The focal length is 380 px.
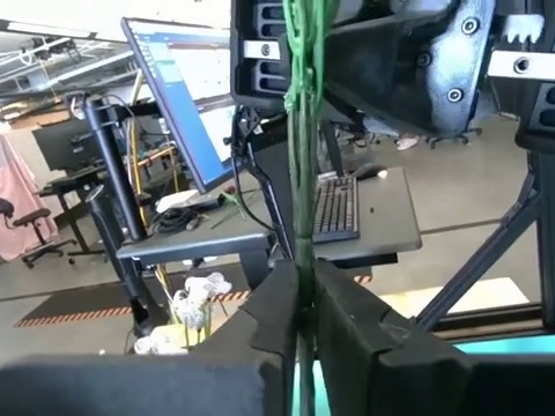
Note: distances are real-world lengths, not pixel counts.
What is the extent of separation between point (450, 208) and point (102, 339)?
2882 mm

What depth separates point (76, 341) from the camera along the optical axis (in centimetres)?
263.4

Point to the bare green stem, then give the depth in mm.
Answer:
[302,220], 99 mm

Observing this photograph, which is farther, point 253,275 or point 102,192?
point 102,192

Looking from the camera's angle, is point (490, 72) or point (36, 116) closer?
point (490, 72)

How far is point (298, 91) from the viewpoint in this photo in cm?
9.6

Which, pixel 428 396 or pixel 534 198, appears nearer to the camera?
pixel 428 396

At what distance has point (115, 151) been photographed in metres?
1.007

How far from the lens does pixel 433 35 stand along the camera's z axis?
13.2 centimetres

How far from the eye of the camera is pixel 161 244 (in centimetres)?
100.6

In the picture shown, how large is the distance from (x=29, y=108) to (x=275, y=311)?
6110 millimetres

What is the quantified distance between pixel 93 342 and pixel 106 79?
3.896 metres

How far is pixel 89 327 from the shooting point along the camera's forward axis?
276.3cm

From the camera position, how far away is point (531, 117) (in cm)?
14.0

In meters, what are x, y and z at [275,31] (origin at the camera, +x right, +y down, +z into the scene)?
(-0.001, -0.087, 0.185)

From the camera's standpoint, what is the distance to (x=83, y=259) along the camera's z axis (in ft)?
13.896

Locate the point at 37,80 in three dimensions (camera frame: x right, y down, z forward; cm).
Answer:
(-325.6, -173.4, 498.2)

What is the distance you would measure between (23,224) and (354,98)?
5684 millimetres
